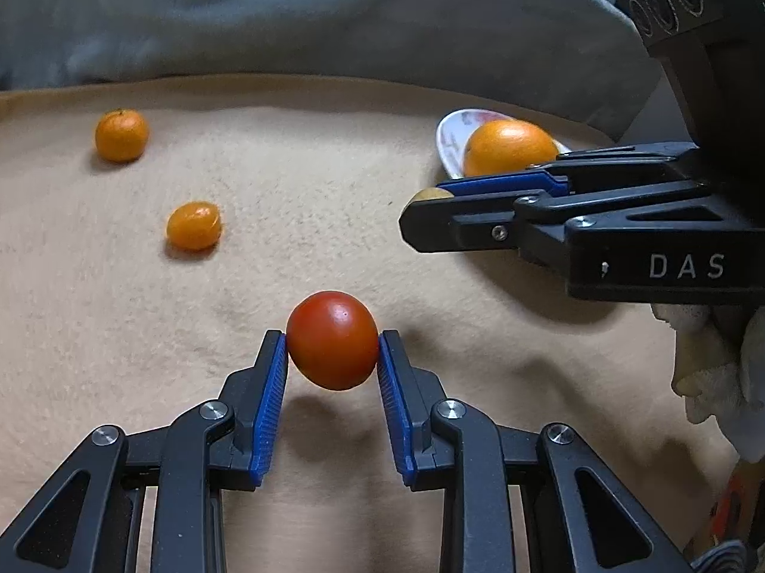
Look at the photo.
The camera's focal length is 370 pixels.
Edge to edge, the tomato at (332, 341) spans 3 centimetres.
